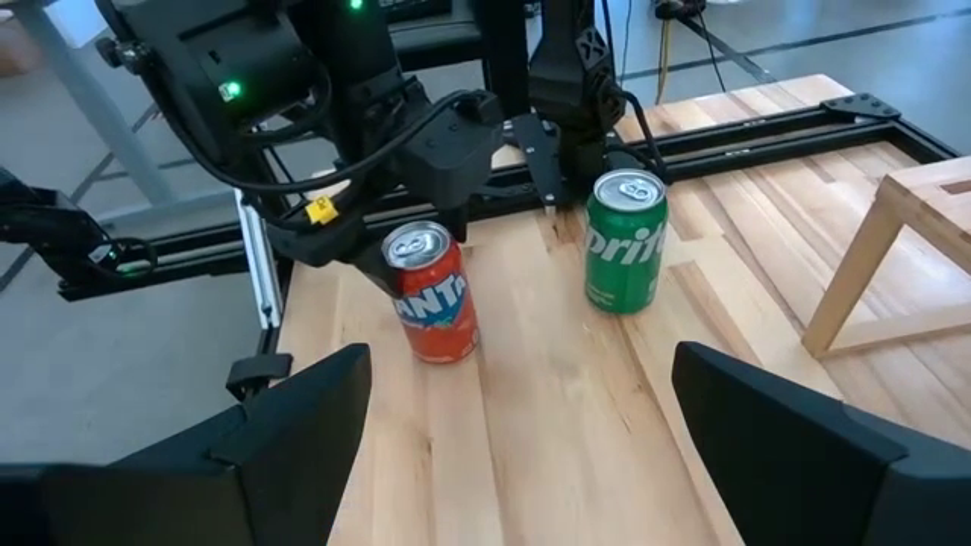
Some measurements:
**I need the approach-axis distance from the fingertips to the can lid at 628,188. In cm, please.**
29.6 centimeters.

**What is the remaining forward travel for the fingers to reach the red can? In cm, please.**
25.9 centimeters.

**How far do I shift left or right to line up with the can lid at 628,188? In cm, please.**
10.7 centimeters to the right.

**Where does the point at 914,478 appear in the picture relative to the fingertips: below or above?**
Below.

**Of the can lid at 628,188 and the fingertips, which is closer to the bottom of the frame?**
The fingertips.

